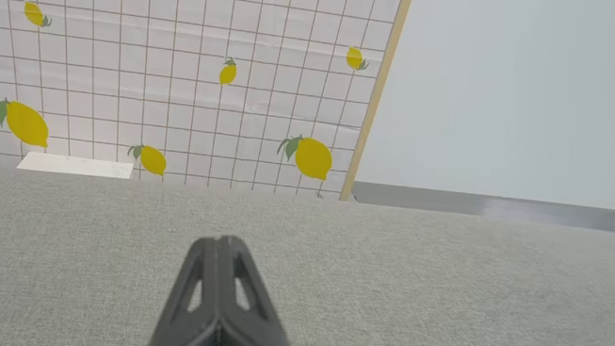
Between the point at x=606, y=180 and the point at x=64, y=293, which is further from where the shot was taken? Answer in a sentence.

I think the point at x=606, y=180.

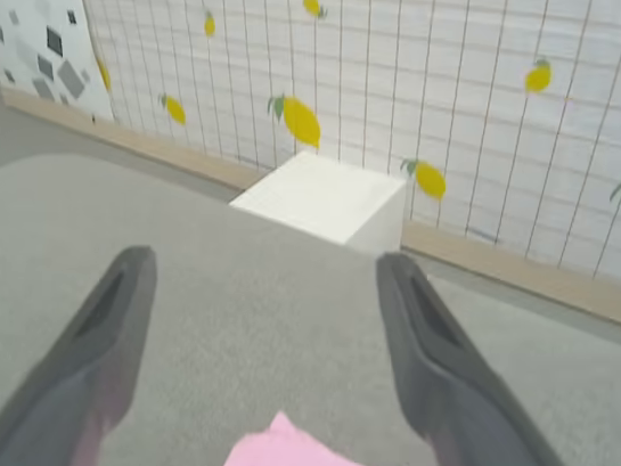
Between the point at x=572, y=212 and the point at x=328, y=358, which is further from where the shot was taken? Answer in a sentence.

I think the point at x=572, y=212.

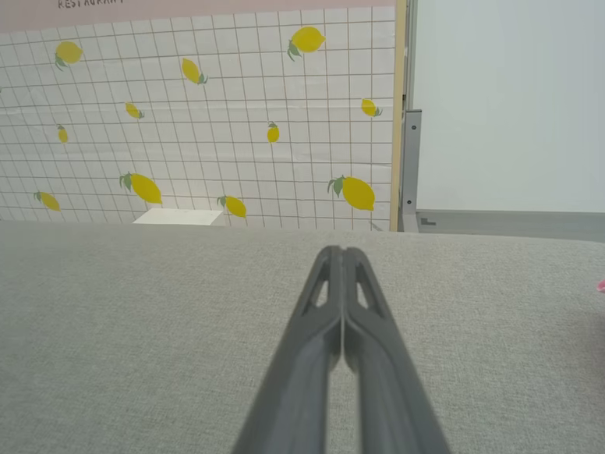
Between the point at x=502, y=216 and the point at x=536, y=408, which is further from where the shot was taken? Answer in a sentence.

I think the point at x=502, y=216.

